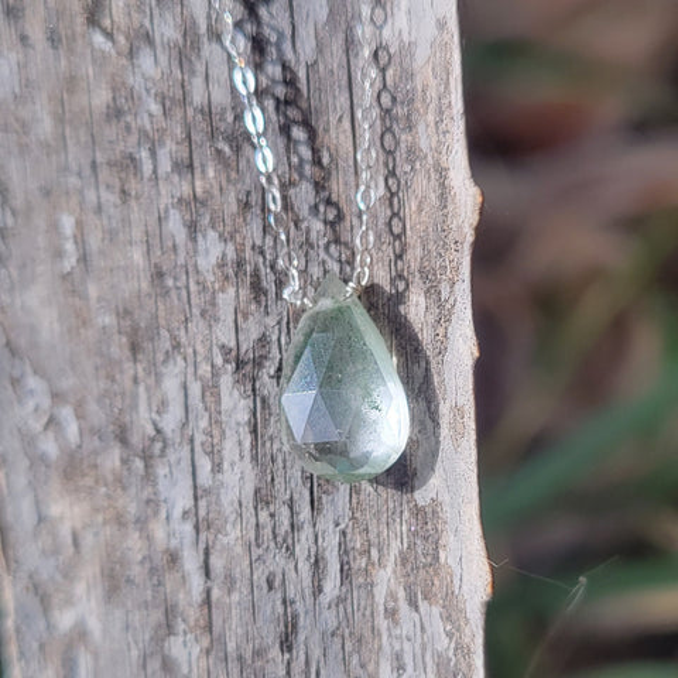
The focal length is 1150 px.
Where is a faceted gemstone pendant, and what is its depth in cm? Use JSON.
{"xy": [342, 391], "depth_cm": 7.9}
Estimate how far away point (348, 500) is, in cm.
8.0
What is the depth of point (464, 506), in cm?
7.9
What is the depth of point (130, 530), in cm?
7.8
